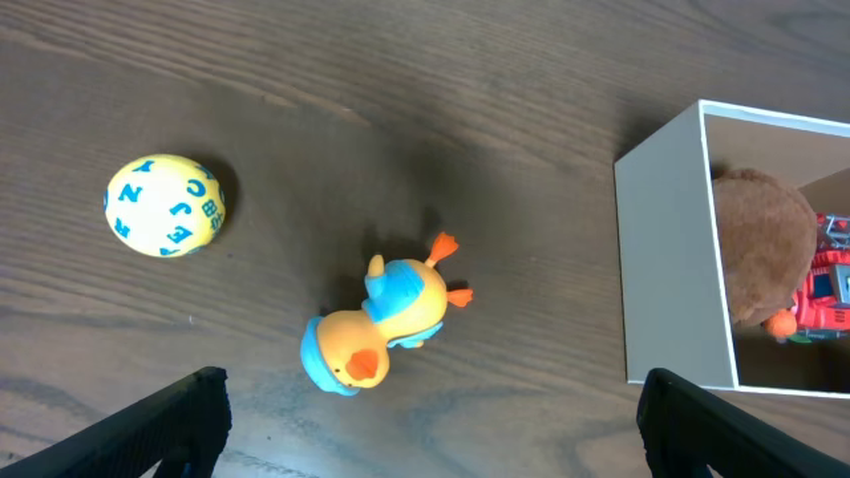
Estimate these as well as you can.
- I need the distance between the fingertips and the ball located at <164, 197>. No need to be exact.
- 22 cm
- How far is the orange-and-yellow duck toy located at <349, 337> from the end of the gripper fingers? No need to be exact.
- 17 cm
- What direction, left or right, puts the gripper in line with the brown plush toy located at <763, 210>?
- right
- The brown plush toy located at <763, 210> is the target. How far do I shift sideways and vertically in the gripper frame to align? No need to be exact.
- right: 23 cm / down: 4 cm
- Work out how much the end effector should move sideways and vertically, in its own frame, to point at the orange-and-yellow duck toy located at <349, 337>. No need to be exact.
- left: 5 cm / down: 9 cm
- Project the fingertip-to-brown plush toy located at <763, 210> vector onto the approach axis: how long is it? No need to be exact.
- 20 cm
